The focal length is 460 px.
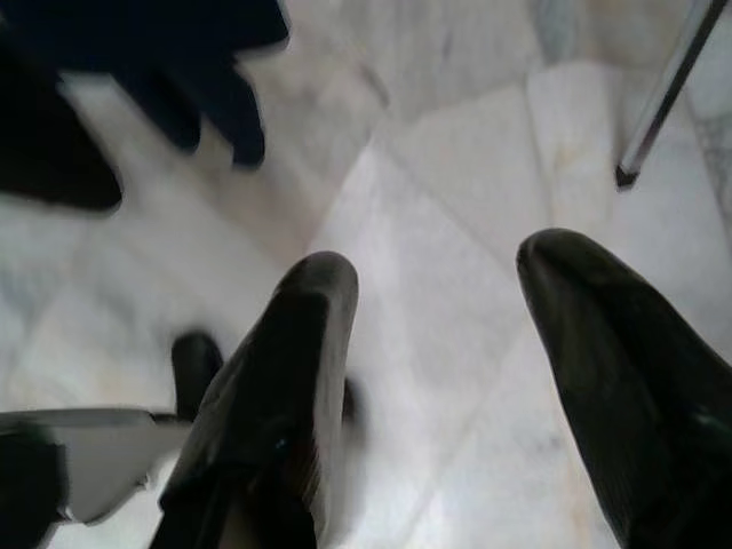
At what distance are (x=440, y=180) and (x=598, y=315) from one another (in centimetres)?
61.2

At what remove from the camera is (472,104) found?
0.676 meters

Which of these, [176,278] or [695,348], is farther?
[176,278]

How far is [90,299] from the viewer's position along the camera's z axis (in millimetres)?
638

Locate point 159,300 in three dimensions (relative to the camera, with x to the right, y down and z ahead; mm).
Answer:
(-288, 50, 640)

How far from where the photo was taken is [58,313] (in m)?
0.636

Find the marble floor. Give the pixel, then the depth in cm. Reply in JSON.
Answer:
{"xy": [458, 173], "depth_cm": 66.5}

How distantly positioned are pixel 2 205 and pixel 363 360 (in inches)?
21.70

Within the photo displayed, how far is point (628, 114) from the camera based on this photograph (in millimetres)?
676

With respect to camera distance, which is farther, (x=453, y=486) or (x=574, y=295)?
(x=453, y=486)

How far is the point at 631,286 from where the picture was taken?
7.1cm

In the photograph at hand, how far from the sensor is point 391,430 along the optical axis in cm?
62.7

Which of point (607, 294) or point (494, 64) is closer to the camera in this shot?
point (607, 294)

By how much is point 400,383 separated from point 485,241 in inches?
9.09

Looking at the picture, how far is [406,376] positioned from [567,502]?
276mm

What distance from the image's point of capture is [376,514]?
616 millimetres

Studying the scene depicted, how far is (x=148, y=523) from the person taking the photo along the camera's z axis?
61.4cm

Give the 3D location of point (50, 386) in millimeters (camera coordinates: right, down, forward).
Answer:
(-433, 167, 628)
